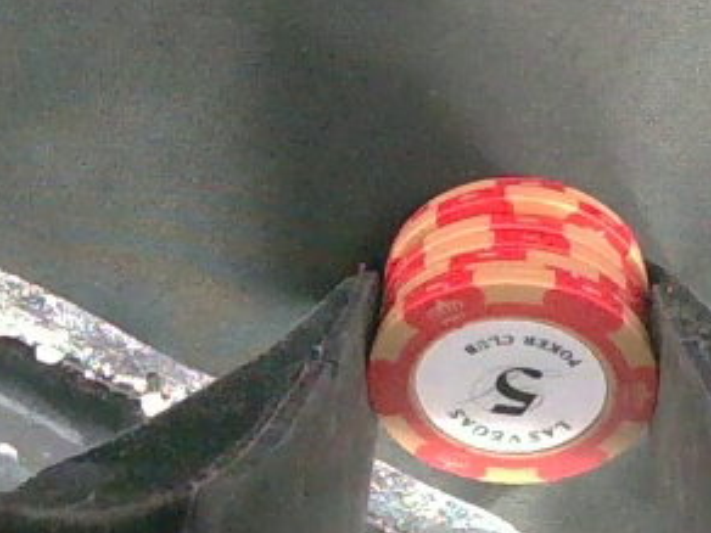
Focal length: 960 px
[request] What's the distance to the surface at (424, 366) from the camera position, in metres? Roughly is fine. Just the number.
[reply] 0.14
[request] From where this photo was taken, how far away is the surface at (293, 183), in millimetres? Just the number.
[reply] 143
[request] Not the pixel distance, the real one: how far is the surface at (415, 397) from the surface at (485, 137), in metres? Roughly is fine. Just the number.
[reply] 0.04
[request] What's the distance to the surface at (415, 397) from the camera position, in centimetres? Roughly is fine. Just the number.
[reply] 14
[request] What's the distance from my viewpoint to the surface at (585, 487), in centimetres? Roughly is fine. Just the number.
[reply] 18
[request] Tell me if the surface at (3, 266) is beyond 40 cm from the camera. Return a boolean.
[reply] False
